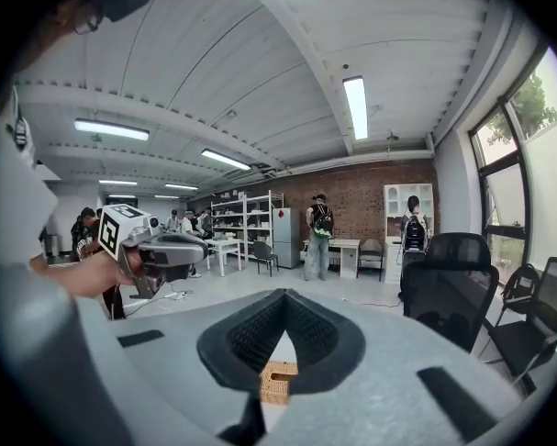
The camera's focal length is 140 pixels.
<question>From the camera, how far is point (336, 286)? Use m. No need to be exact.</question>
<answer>Around 2.4 m.</answer>
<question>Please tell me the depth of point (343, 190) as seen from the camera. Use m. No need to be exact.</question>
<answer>3.1 m from the camera.</answer>
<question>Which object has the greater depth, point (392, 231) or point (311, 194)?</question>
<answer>The farther one is point (311, 194).</answer>
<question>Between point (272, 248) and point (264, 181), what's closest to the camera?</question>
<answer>Going with point (272, 248).</answer>
